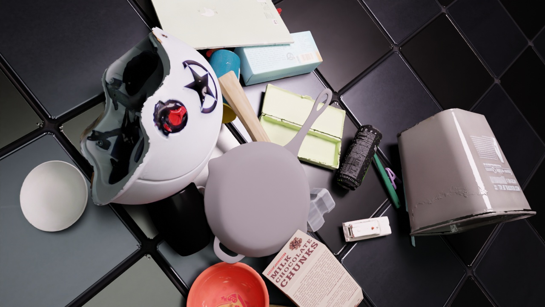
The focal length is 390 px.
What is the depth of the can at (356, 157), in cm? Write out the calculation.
Endpoints: (372, 126), (344, 188)
Physical span: about 14.1 cm
Apparent span = sqrt((372 - 344)^2 + (188 - 126)^2) = 68 px
Depth = focal length * physical span / apparent span = 390 * 14.1 / 68 = 80.9 cm
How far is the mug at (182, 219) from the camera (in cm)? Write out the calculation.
Endpoints: (170, 196), (197, 252)
Physical span: about 10.3 cm
Apparent span = sqrt((197 - 170)^2 + (252 - 196)^2) = 62 px
Depth = focal length * physical span / apparent span = 390 * 10.3 / 62 = 64.8 cm
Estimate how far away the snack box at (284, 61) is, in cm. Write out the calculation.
Endpoints: (240, 69), (318, 49)
Physical span: about 16.6 cm
Apparent span = sqrt((318 - 240)^2 + (69 - 49)^2) = 81 px
Depth = focal length * physical span / apparent span = 390 * 16.6 / 81 = 79.9 cm
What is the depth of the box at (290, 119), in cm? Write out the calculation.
Endpoints: (259, 116), (341, 143)
Physical span: about 17.6 cm
Apparent span = sqrt((341 - 259)^2 + (143 - 116)^2) = 86 px
Depth = focal length * physical span / apparent span = 390 * 17.6 / 86 = 79.8 cm
